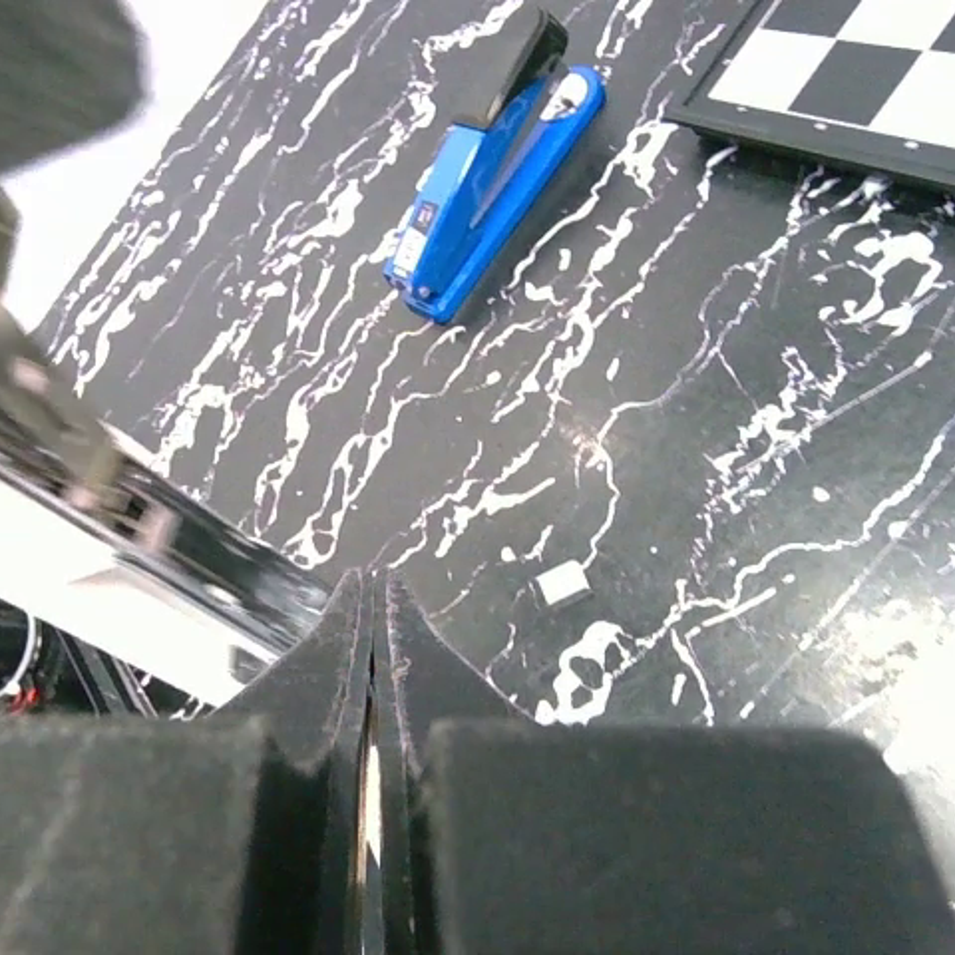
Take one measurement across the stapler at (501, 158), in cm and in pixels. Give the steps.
Real size ≈ 14.6 cm
Endpoints: (414, 311), (566, 45)
Apparent size = √((566 - 414)² + (311 - 45)²) = 306 px
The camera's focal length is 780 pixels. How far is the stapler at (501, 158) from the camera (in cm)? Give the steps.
Distance from the camera = focal length · real size / apparent size = 780 · 14.6 / 306 = 37.2 cm
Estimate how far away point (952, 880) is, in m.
0.23
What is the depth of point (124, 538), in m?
0.13
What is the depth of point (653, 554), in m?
0.31
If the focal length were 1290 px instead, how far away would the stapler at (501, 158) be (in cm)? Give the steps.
Distance from the camera = focal length · real size / apparent size = 1290 · 14.6 / 306 = 61.5 cm
